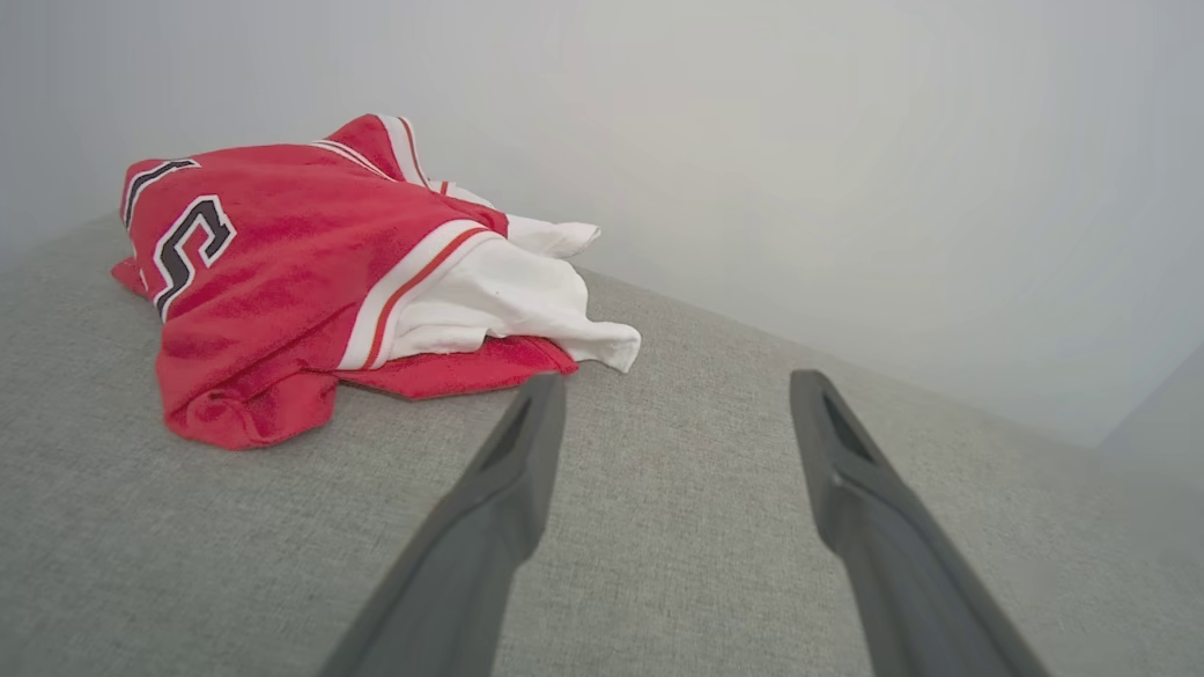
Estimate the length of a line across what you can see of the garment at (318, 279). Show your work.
Real size ≈ 23.6 cm
Opposite edges: (157, 313), (585, 224)
Size in the image = √((585 − 157)² + (313 − 224)²) = 437 px
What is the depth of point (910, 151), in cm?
54.6
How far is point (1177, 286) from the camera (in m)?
0.620
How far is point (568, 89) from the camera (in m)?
0.520
